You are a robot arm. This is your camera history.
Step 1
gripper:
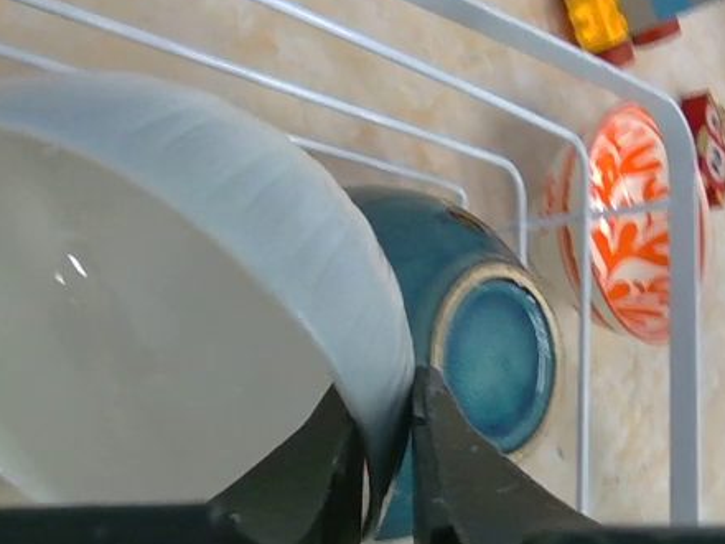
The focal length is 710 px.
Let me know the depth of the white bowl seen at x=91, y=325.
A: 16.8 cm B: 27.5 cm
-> A
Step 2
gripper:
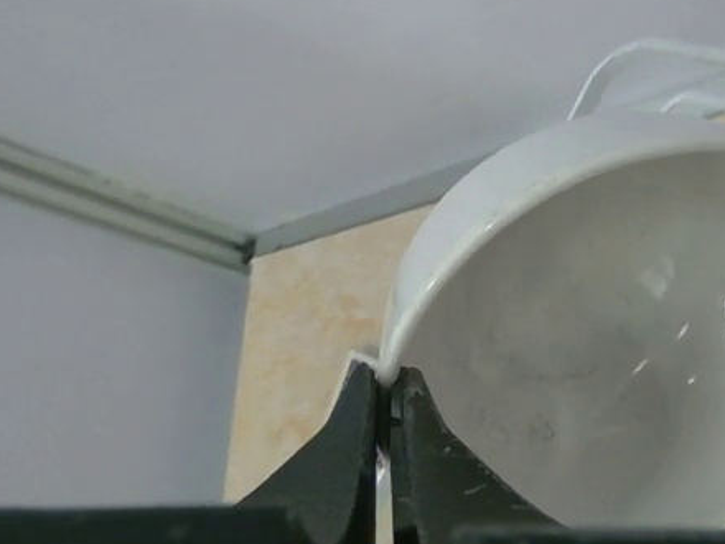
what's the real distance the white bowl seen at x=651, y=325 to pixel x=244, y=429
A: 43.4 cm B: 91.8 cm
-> A
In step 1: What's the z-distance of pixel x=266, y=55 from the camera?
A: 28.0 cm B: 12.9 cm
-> A
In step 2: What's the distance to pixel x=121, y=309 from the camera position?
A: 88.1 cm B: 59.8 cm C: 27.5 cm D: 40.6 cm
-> B
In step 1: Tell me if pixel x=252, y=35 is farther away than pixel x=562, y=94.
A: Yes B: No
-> B
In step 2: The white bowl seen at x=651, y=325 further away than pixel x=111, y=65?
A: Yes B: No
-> B
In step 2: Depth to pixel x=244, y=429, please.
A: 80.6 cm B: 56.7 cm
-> B
